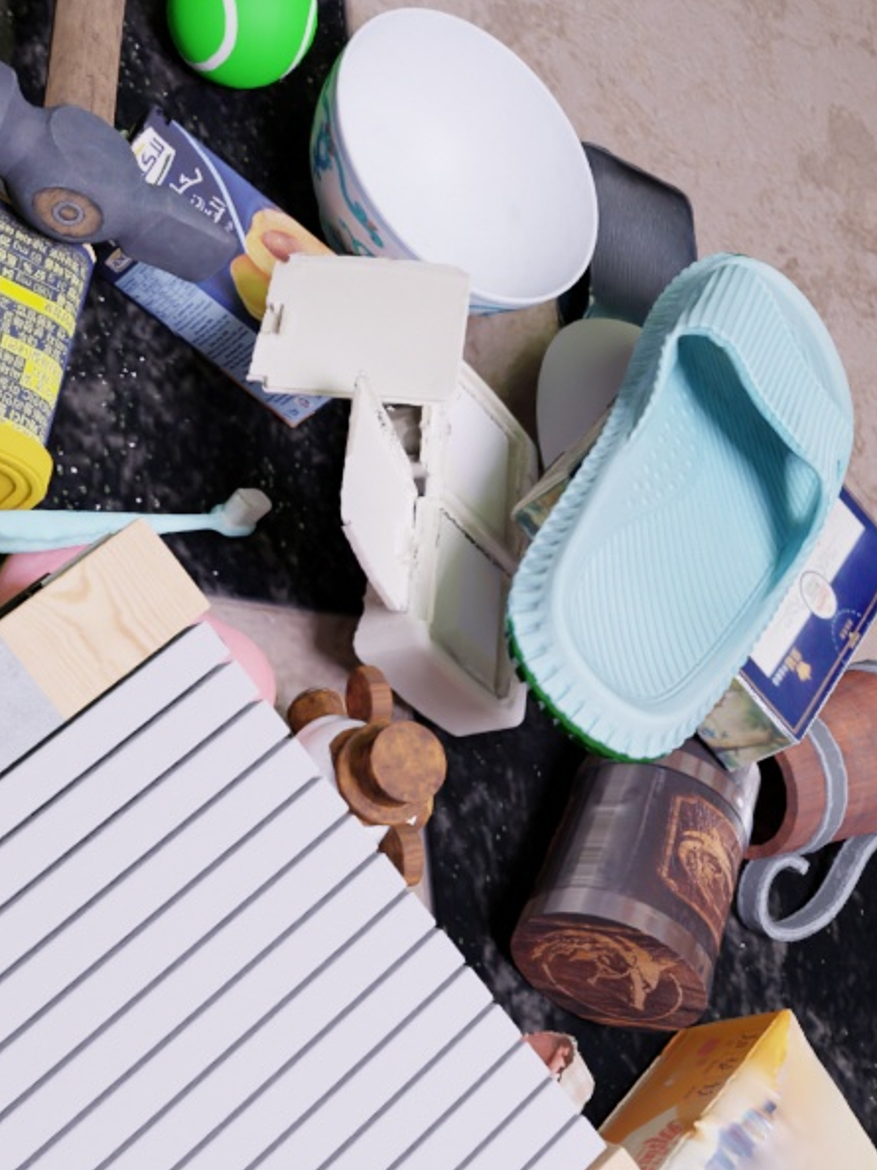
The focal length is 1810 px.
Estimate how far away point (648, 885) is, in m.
0.713
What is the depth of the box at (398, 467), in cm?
71.4
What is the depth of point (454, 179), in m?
0.775
